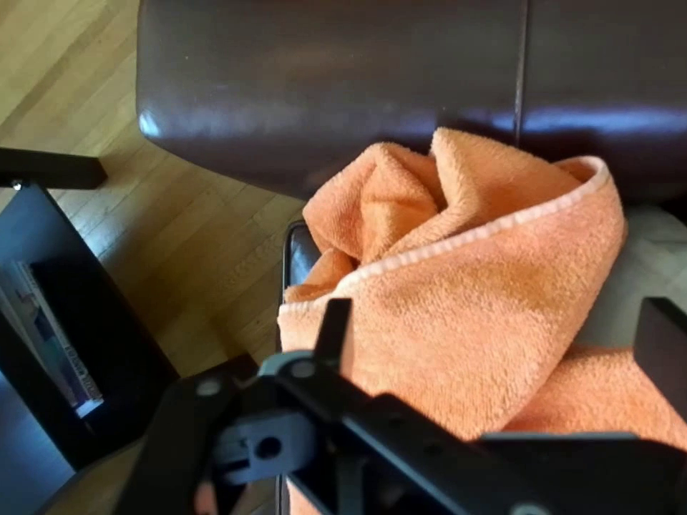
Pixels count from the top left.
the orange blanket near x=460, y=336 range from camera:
26 centimetres
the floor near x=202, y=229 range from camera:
122 centimetres
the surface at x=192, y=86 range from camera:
36 centimetres
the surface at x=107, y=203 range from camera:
130 centimetres
